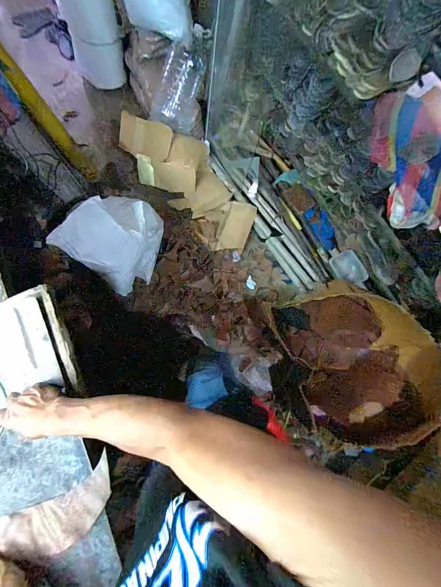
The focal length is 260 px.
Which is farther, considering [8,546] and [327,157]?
[327,157]

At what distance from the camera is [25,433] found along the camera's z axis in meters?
0.417

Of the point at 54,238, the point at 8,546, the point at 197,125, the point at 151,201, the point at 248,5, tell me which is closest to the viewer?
the point at 8,546

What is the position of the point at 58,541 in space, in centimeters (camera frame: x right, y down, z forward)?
(-29.1, 44.3, 46.2)

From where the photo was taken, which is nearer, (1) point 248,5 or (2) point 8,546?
(2) point 8,546

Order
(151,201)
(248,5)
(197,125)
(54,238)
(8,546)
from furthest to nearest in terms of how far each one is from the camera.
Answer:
1. (151,201)
2. (197,125)
3. (248,5)
4. (54,238)
5. (8,546)

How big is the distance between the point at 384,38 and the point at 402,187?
43.4cm

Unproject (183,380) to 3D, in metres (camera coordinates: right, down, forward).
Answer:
(-0.183, 0.425, 1.276)

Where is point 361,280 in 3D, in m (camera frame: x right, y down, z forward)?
(0.701, -0.067, 1.316)

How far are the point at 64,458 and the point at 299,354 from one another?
1.097 m

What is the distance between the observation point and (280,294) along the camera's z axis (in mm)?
1453

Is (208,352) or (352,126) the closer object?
(352,126)

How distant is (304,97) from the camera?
104.7 centimetres

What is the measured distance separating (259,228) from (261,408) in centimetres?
96.7

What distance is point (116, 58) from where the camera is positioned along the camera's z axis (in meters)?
1.486

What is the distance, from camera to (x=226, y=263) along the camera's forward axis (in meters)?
1.443

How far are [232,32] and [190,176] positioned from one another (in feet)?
2.045

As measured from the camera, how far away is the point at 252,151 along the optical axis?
1.420m

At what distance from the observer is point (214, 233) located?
1.420 metres

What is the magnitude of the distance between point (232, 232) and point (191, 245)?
0.239 m

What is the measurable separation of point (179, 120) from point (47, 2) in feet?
4.985

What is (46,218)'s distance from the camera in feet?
3.146

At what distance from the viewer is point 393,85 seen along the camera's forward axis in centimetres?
81.5
